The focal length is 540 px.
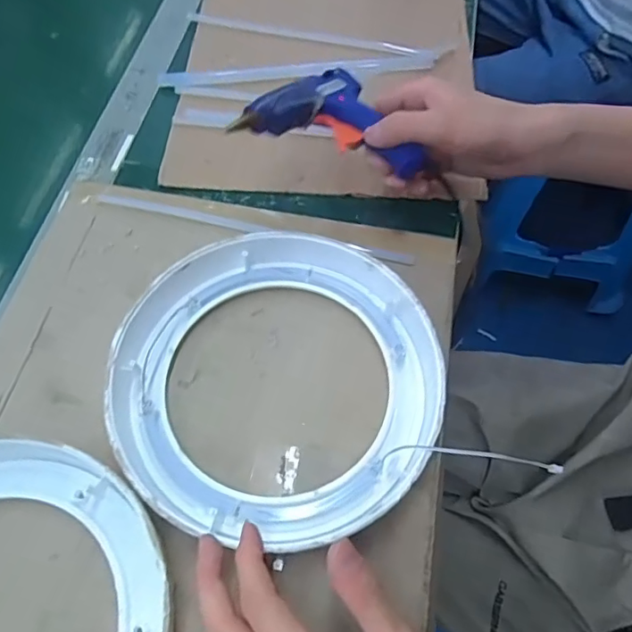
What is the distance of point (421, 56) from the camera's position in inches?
21.28

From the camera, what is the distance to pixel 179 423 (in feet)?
1.20

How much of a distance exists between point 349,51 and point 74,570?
0.52 meters

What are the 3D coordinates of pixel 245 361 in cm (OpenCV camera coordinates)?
(-5.2, 3.3, 39.0)

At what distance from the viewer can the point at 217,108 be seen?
0.51 metres

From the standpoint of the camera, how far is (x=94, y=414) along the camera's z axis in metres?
0.37

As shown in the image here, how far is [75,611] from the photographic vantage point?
0.32m

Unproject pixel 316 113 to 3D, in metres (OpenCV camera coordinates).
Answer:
(0.000, -0.146, 0.389)

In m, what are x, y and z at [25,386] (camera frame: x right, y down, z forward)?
(-0.206, 0.050, 0.379)

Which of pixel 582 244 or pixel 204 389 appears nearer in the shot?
pixel 204 389

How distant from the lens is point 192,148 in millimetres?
472

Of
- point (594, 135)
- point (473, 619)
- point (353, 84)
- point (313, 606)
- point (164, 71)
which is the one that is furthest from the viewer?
point (164, 71)

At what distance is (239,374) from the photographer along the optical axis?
15.22 inches

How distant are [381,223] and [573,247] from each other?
2.716ft

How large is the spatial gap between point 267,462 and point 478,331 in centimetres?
102.3

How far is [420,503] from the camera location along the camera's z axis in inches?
13.69

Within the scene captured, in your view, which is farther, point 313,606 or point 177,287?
point 177,287

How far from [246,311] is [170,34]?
0.36 m

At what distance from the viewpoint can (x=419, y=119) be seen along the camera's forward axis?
380 mm

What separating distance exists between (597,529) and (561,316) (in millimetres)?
992

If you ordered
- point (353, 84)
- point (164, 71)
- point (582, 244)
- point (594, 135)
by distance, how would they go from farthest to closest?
1. point (582, 244)
2. point (164, 71)
3. point (353, 84)
4. point (594, 135)

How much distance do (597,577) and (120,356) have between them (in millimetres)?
390

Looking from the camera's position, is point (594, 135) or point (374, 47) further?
point (374, 47)
